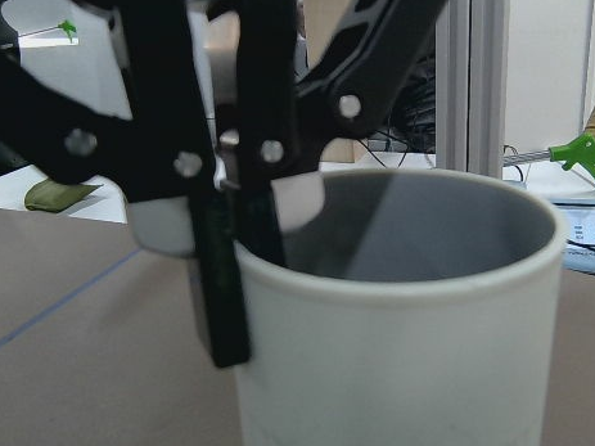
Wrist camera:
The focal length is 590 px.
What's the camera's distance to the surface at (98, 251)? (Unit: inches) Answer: 30.1 in from the camera.
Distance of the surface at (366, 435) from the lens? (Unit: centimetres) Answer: Estimated at 11.3 cm.
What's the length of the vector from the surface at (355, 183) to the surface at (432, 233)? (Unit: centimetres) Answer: About 2.6 cm.
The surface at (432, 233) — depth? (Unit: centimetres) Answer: Approximately 16.9 cm.
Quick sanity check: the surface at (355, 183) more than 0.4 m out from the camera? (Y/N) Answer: N.
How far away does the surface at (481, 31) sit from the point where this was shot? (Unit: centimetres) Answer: Depth: 51.5 cm.
